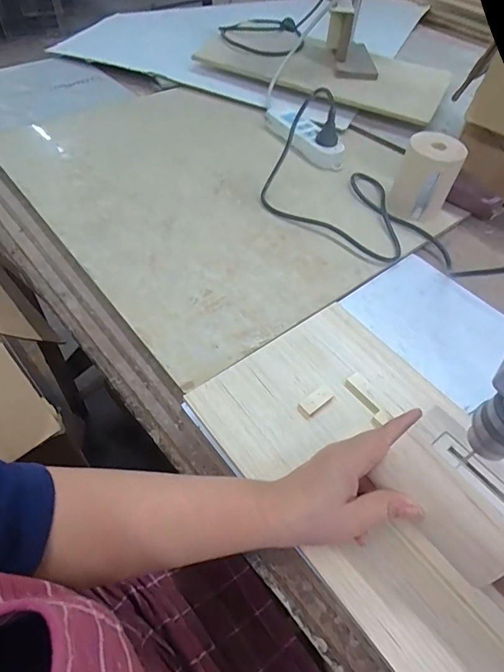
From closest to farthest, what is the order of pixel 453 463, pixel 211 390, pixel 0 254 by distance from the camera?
pixel 453 463, pixel 211 390, pixel 0 254

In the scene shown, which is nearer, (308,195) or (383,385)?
(383,385)

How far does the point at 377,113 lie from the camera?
792 mm

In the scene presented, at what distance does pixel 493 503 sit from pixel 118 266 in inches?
18.34

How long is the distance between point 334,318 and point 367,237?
7.66 inches

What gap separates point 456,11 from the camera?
1187 millimetres

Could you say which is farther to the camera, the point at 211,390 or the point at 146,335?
the point at 146,335

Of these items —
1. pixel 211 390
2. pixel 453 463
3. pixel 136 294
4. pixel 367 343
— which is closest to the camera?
pixel 453 463

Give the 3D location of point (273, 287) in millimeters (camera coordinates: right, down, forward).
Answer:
(27, -62, 534)

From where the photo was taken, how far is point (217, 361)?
45.9 centimetres

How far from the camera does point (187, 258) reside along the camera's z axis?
1.812 feet

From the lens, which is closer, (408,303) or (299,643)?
(299,643)

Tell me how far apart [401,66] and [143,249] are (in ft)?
2.29

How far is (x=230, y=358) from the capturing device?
46.6cm

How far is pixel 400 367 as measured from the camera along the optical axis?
44.4cm

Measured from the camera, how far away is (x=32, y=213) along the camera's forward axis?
590mm

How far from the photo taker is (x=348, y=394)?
1.376 feet

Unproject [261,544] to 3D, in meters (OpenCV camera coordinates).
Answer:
(0.007, 0.147, 0.295)

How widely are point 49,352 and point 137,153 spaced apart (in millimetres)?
384

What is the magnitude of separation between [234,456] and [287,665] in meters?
0.22

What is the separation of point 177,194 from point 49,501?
490 mm

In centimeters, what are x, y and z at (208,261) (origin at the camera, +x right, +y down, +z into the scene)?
(-5.7, -9.7, 54.8)

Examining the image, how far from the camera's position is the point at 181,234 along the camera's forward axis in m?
0.58
